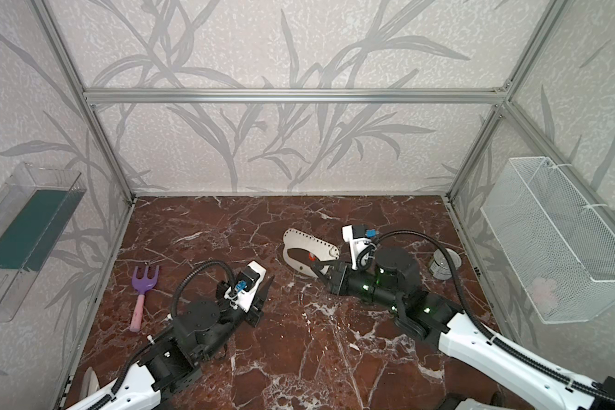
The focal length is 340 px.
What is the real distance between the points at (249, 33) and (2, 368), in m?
0.943
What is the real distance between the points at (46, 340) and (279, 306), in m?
0.593
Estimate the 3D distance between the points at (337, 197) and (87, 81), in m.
0.858
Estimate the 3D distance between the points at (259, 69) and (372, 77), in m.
0.316
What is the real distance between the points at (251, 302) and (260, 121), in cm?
63.5
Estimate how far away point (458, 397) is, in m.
0.674
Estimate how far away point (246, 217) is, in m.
1.176
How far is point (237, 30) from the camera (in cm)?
85.3
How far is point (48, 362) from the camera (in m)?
0.850
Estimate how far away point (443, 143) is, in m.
1.126
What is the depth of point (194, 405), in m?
0.801
